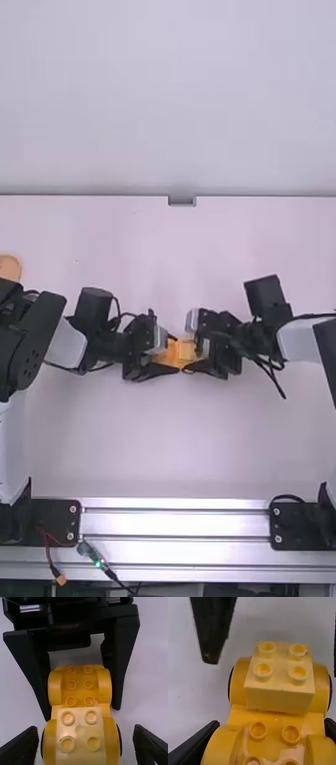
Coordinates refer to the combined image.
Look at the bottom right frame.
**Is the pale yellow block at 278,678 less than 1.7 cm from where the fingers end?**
no

